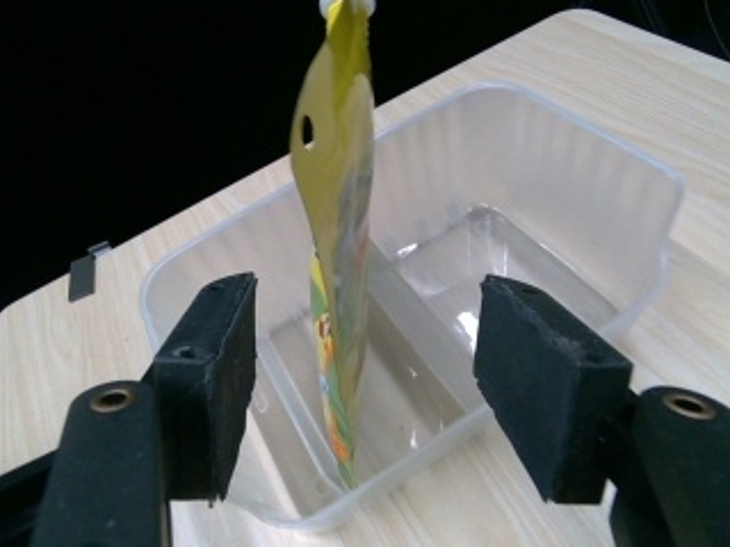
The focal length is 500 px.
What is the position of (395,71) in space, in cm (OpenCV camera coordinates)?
(6.7, -45.3, 112.2)

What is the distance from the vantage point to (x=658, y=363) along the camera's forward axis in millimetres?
271

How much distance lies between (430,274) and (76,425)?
28.3 cm

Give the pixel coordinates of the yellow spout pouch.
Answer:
[338,229]

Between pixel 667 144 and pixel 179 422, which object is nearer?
pixel 179 422

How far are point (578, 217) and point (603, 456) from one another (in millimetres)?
241

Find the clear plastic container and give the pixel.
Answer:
(564, 147)

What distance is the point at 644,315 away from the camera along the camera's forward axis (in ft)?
0.946

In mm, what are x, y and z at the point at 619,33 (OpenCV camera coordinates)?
(218, -208, 448)

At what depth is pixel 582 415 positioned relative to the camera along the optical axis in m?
0.075

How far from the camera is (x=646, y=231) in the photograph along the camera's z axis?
0.253 metres

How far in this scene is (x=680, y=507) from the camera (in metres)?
0.057

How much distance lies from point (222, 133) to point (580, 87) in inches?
26.57

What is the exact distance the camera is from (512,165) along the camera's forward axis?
1.042 ft

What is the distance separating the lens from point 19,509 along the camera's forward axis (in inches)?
2.33

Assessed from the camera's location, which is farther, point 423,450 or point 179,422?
point 423,450

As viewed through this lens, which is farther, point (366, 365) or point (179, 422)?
point (366, 365)

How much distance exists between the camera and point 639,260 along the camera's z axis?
0.265 meters

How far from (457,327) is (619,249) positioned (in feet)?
0.314
